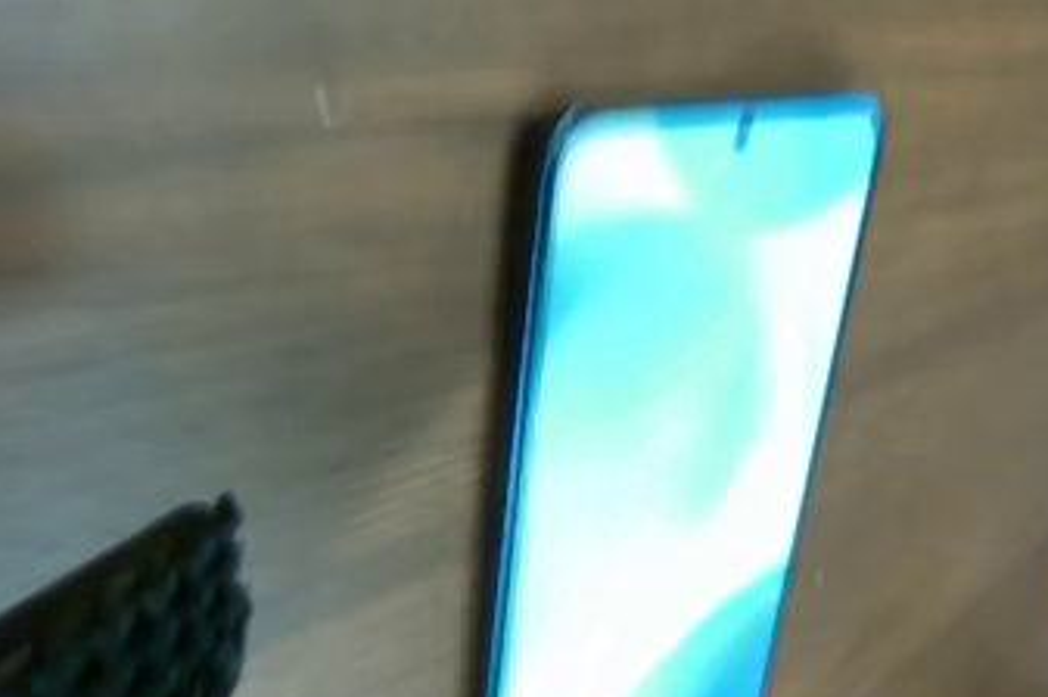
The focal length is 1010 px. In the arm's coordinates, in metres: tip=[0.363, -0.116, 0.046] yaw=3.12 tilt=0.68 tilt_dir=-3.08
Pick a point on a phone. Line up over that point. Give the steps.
Phone: pixel (701, 197)
Going straight down, the gripper lands at: (369, 331)
Gap right in the picture ≈ 0.054 m
Gap up in the picture ≈ 0.007 m
Picture right, in the arm's axes = (cos(yaw), sin(yaw)) = (cos(3.12), sin(3.12)) = (-1.000, 0.022)
Picture up, in the arm's axes = (-sin(yaw), cos(yaw)) = (-0.022, -1.000)
Move = gap right × picture right + gap up × picture up = 0.054 × (-1.000, 0.022) + 0.007 × (-0.022, -1.000) = (-0.054, -0.006) m
Target = tip + move = (0.363, -0.116) + (-0.054, -0.006) = (0.309, -0.122) m
Distance to move = √((-0.054)² + (-0.006)²) = 0.054 m
Lined up before moving (within 0.02 m)? 0.054 ≥ 0.02, so no
